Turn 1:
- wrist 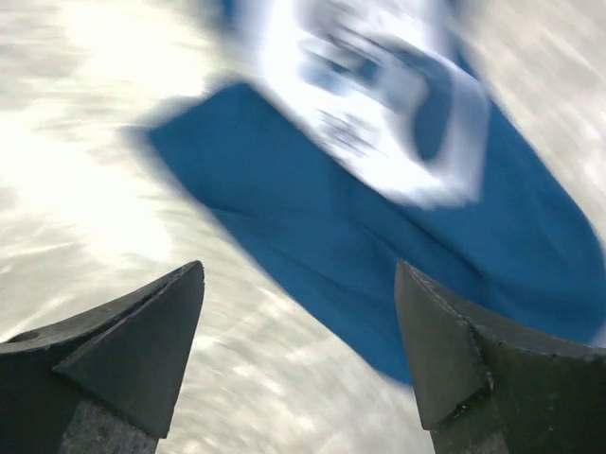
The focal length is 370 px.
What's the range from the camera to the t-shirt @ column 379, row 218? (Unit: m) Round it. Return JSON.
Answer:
{"estimate_m": 0.30}
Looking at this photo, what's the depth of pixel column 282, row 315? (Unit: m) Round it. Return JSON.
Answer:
{"estimate_m": 0.30}
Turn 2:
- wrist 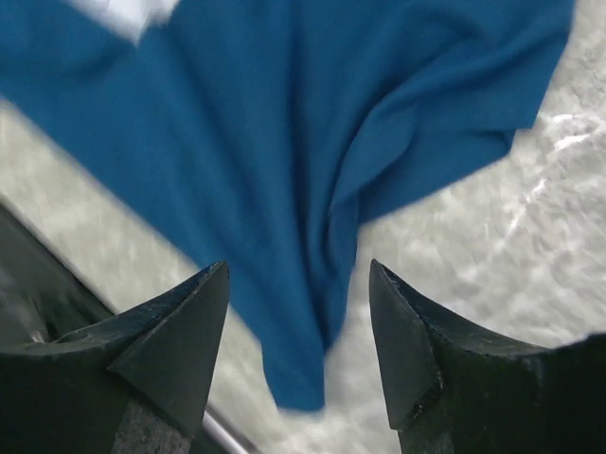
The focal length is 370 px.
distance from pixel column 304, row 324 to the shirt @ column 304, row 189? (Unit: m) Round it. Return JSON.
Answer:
{"estimate_m": 0.09}
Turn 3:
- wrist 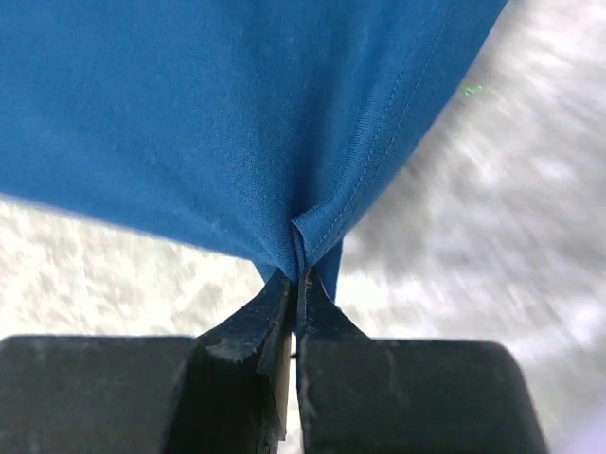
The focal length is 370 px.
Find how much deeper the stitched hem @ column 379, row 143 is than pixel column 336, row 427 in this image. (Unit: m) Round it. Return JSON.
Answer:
{"estimate_m": 0.12}
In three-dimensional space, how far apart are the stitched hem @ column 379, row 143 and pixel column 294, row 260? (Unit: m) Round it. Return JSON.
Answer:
{"estimate_m": 0.06}
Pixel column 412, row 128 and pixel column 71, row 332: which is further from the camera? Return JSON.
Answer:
{"estimate": "pixel column 71, row 332"}
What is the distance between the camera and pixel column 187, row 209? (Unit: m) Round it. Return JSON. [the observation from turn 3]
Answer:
{"estimate_m": 0.18}
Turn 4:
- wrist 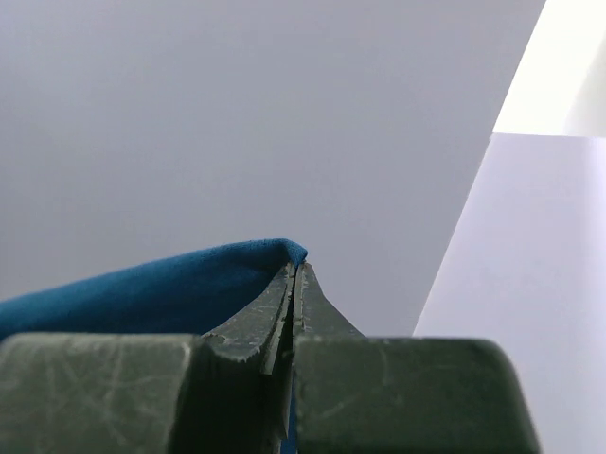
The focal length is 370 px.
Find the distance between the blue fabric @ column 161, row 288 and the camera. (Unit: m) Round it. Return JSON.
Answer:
{"estimate_m": 0.14}
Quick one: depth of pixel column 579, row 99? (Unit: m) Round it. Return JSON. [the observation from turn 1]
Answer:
{"estimate_m": 0.30}
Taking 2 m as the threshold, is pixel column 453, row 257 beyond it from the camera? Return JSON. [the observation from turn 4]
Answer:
{"estimate": false}
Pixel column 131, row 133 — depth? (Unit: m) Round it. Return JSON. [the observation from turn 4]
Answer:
{"estimate_m": 0.77}
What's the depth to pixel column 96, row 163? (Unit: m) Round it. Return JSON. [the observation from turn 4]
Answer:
{"estimate_m": 0.79}
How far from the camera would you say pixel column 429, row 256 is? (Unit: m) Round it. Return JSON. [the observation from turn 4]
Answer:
{"estimate_m": 0.82}
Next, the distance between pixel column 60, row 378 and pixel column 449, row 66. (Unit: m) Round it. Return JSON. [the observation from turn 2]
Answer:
{"estimate_m": 0.24}
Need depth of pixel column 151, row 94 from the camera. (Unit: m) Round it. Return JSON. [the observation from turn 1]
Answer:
{"estimate_m": 0.29}
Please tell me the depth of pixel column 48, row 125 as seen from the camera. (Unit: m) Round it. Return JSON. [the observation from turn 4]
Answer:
{"estimate_m": 0.77}
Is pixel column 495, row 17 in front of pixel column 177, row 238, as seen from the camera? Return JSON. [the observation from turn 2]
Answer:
{"estimate": true}
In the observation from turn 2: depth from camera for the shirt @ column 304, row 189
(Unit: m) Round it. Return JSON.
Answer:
{"estimate_m": 0.25}
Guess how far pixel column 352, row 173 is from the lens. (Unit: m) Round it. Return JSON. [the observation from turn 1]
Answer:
{"estimate_m": 0.29}
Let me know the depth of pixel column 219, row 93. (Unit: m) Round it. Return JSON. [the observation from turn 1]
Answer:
{"estimate_m": 0.29}
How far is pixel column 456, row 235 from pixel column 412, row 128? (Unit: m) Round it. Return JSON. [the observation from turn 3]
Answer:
{"estimate_m": 0.06}
